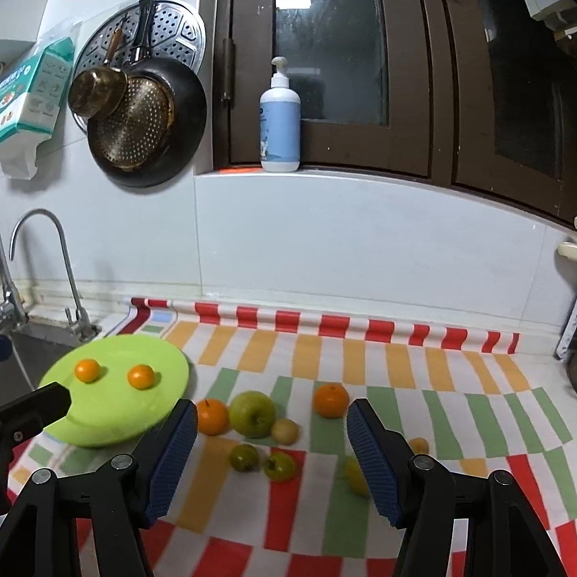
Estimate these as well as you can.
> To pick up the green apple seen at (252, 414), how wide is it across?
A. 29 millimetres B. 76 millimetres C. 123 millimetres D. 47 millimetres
D
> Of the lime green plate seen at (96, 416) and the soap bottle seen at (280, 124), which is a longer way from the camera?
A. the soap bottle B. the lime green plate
A
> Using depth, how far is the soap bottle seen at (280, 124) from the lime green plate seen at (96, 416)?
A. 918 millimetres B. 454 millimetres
B
